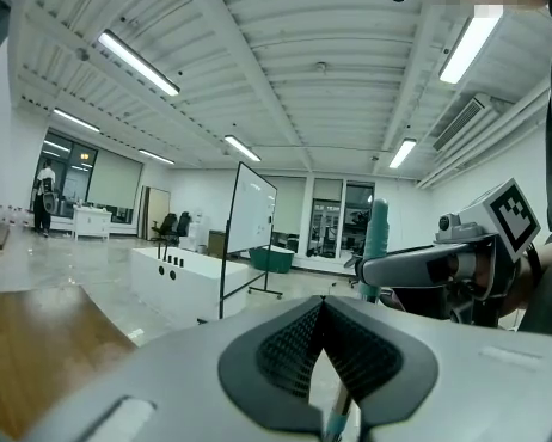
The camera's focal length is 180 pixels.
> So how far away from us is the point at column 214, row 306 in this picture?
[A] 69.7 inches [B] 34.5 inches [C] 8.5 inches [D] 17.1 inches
[A] 69.7 inches
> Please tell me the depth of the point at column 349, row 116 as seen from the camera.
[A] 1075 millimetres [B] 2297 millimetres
[B] 2297 millimetres
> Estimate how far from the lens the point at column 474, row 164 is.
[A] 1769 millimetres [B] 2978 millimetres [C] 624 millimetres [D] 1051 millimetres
[A] 1769 millimetres
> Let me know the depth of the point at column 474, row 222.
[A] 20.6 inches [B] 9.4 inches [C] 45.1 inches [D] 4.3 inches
[D] 4.3 inches
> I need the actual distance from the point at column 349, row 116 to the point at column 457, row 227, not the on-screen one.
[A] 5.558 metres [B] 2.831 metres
[B] 2.831 metres
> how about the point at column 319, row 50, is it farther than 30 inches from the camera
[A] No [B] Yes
[B] Yes
